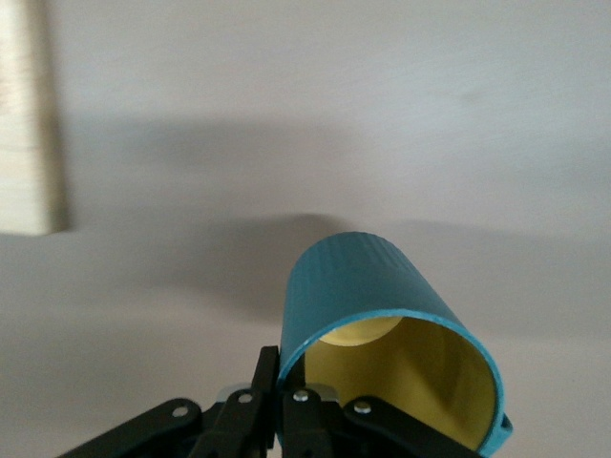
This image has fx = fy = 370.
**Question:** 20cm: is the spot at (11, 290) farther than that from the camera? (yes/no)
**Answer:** Yes

